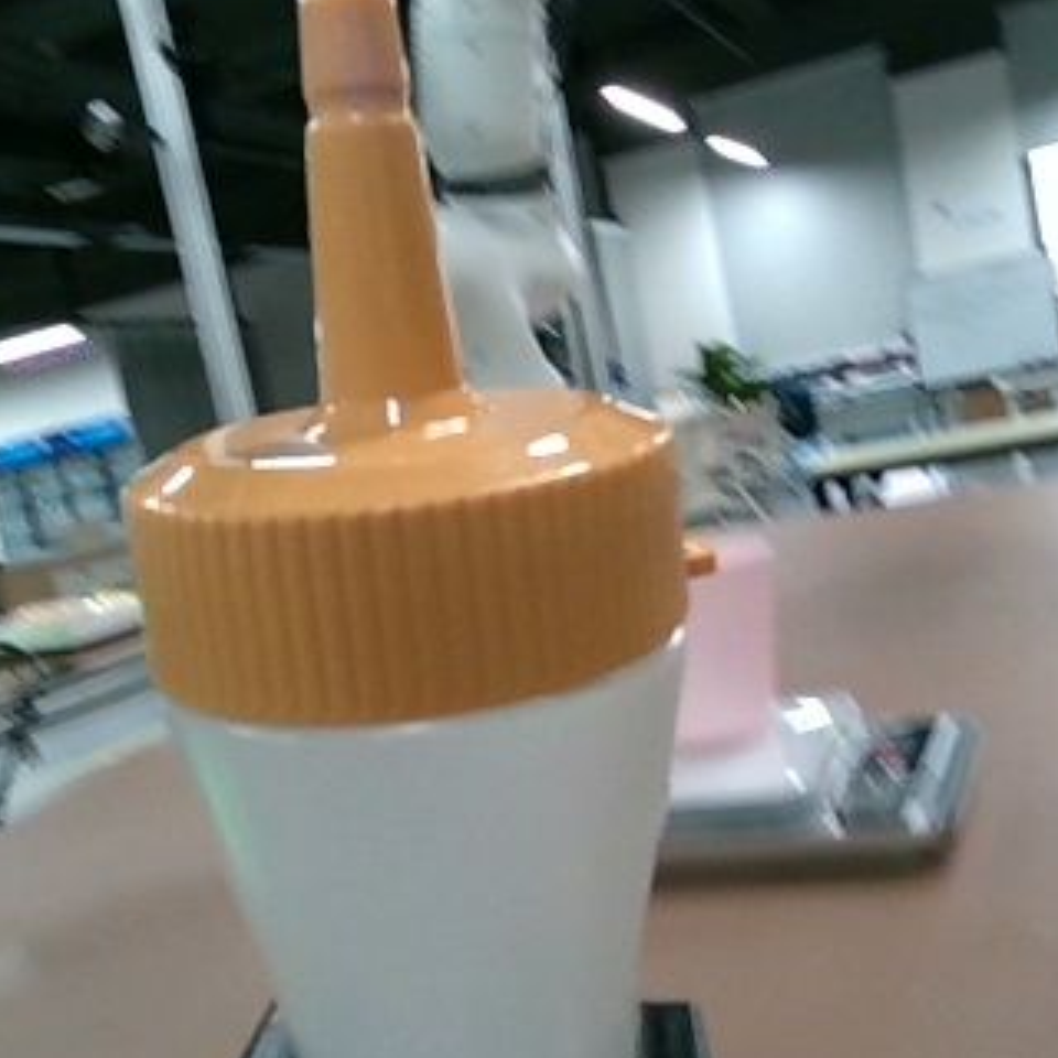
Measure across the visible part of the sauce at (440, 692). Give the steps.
Actual span: about 4.2 cm
Opposite edges: (175, 723), (684, 664)
Span in pixels = sqrt((684 - 175)^2 + (723 - 664)^2) = 512 px
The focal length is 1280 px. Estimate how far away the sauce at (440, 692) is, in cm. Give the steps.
Distance from the camera = focal length * actual span / span in pixels = 1280 * 4.2 / 512 = 10.5 cm
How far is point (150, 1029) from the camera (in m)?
0.479
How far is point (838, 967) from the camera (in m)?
0.422
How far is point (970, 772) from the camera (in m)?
0.537
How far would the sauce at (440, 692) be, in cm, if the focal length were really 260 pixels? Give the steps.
Distance from the camera = focal length * actual span / span in pixels = 260 * 4.2 / 512 = 2.1 cm
